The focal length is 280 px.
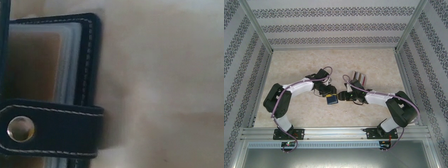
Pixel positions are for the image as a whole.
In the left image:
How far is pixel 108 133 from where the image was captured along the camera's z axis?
0.407 ft

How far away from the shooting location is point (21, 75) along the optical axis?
0.14m

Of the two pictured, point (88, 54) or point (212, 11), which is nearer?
point (212, 11)

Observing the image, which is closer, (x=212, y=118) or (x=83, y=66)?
(x=212, y=118)

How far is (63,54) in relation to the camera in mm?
131

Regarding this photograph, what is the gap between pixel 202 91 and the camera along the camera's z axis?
0.10 m

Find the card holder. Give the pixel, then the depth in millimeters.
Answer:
(33, 127), 104 millimeters

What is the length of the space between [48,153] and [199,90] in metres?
0.06

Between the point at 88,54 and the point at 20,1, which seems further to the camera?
the point at 20,1

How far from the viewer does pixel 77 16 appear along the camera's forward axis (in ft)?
0.44

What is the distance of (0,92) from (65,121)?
0.03m

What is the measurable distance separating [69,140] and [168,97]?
0.04 meters

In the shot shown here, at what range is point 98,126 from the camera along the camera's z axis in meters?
0.12

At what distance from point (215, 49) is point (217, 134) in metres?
0.03

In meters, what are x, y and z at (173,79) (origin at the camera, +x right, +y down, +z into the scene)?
(0.024, -0.002, 0.111)

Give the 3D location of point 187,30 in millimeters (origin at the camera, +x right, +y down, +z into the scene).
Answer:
(28, -20, 110)

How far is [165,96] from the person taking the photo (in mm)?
112

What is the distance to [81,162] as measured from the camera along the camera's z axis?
12.6 centimetres
